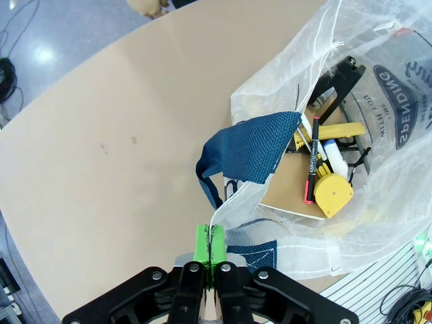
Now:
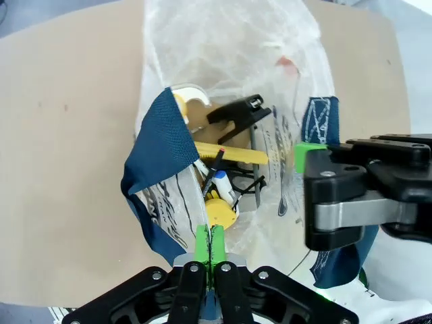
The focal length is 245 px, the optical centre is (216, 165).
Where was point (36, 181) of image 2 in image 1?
[122, 226]
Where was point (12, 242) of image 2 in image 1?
hidden
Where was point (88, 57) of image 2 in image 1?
[139, 83]
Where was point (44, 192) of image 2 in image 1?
[134, 234]
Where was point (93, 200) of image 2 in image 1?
[193, 224]
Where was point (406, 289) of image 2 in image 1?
out of view
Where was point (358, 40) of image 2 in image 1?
out of view
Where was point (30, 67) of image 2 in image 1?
[78, 113]
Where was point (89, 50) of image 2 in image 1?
[137, 76]
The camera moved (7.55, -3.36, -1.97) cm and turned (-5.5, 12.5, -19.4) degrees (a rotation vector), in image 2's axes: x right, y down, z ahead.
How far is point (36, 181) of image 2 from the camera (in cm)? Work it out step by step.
Same point in image 1: (122, 226)
Lens distortion: too large to triangulate
Depth ≈ 36.9 cm
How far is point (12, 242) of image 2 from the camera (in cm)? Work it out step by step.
Same point in image 1: hidden, so can't triangulate
Depth ≈ 36.8 cm
